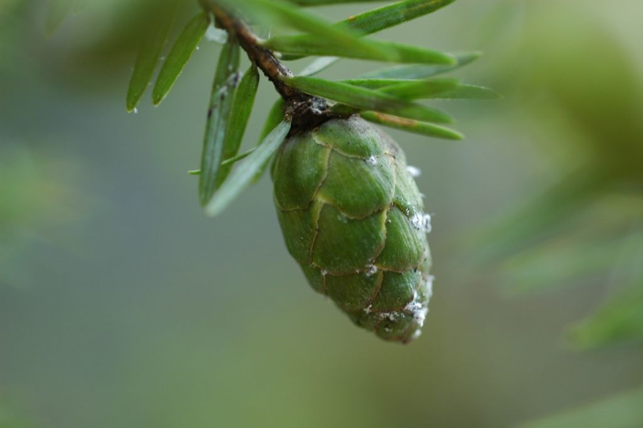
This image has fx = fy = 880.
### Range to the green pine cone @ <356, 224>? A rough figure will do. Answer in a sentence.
The depth is 3 inches.

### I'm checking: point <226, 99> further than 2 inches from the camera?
yep

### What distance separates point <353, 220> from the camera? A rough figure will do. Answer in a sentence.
It's roughly 3 inches from the lens.

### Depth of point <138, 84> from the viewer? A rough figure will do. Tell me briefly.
3 inches.

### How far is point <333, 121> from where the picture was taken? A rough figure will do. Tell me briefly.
Roughly 3 inches from the viewpoint.

